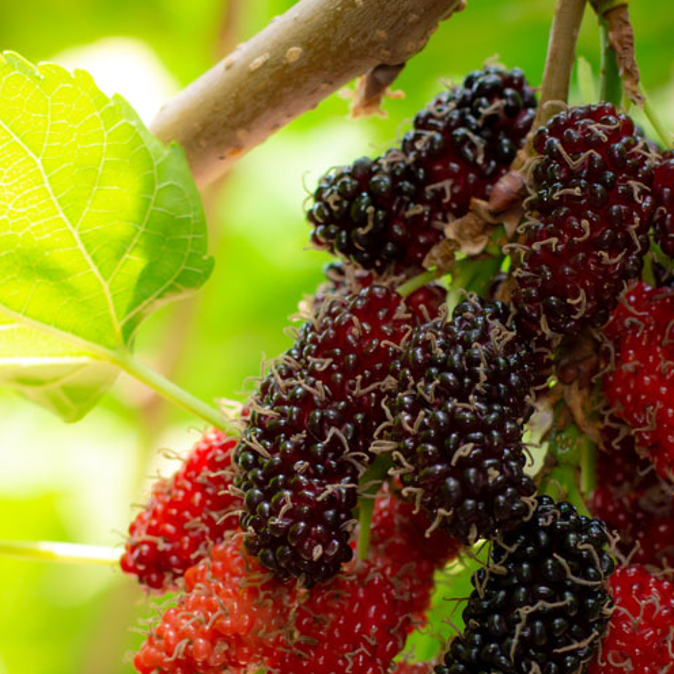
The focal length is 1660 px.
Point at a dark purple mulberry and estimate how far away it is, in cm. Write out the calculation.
Position in the image: (320, 428)
Edge pixels: (271, 568), (373, 284)
Span in pixels = √((373 - 271)² + (568 - 284)²) = 302 px
True span ≈ 2.5 cm
Depth = focal length × true span / span in pixels = 1660 × 2.5 / 302 = 13.7 cm
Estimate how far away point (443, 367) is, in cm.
13.5
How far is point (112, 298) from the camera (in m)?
0.160
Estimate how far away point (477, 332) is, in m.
0.136
